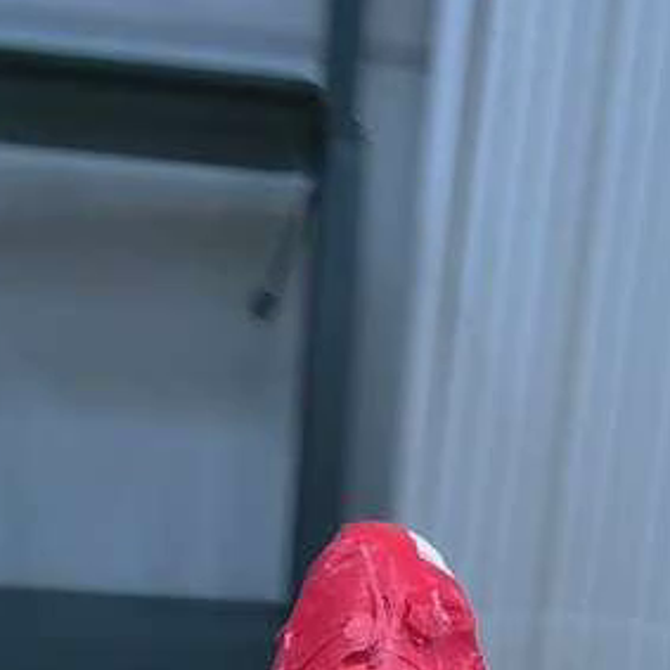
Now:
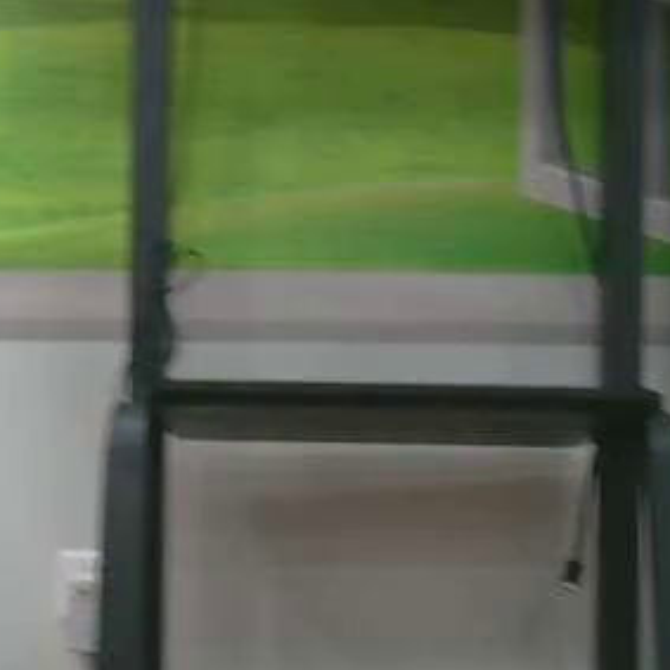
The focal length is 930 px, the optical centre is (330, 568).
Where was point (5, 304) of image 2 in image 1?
out of view
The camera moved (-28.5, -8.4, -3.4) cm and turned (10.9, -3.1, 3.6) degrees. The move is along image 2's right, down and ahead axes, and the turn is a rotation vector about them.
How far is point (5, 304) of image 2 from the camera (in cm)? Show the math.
In image 1: out of view, so can't triangulate
Depth ≈ 112.3 cm
